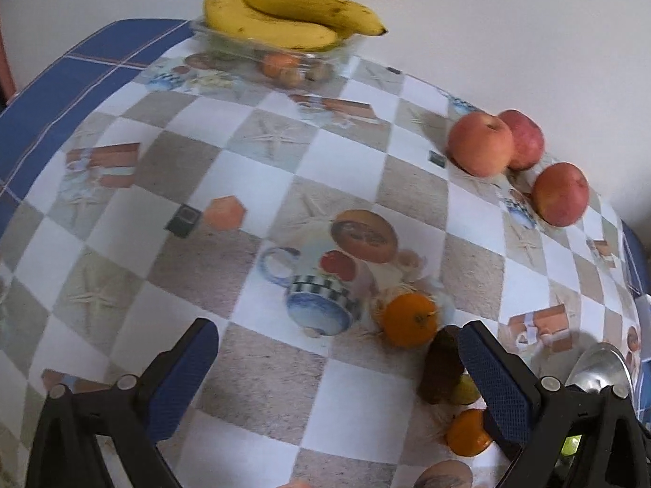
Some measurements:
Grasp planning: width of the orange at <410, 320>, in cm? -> 3.5 cm.
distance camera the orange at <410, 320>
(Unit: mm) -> 165 mm.
